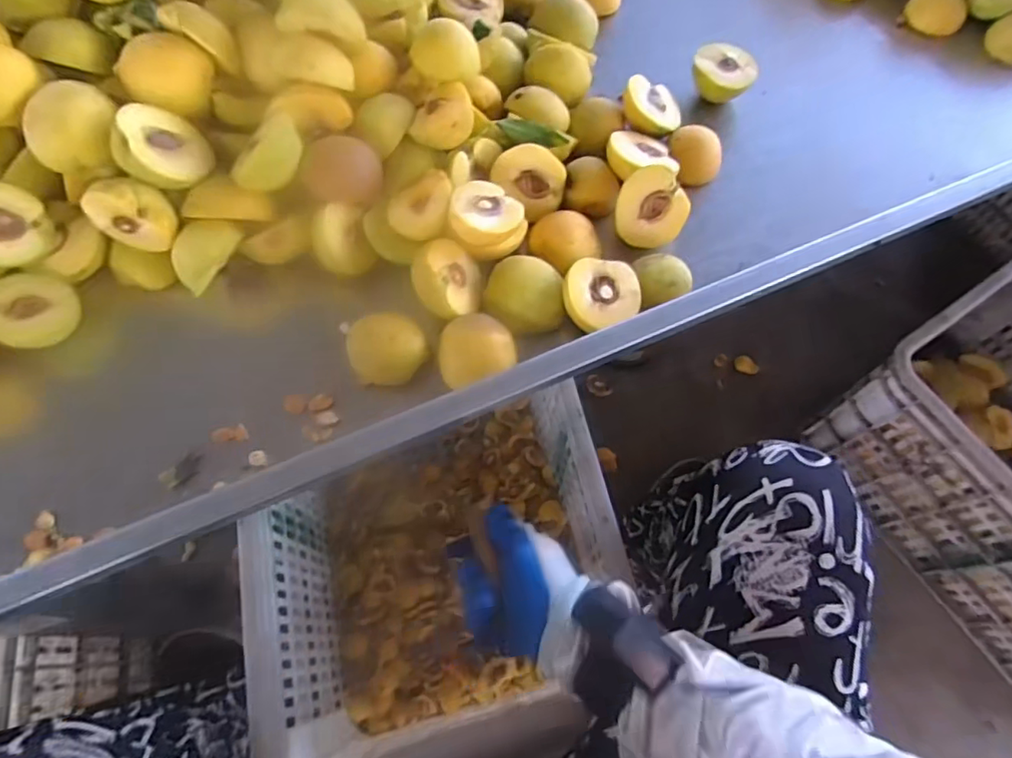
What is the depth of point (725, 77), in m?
0.610
